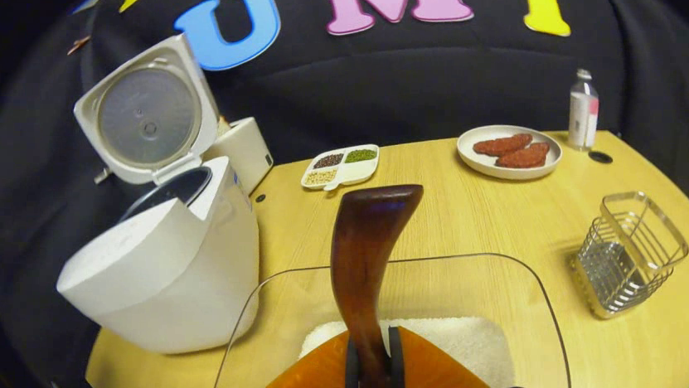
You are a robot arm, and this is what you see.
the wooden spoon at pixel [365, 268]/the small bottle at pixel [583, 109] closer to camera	The wooden spoon.
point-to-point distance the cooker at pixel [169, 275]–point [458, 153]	53cm.
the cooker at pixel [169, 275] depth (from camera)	17cm.
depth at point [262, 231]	46cm.
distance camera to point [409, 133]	68cm.
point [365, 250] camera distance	8cm.
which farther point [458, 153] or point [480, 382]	Point [458, 153].
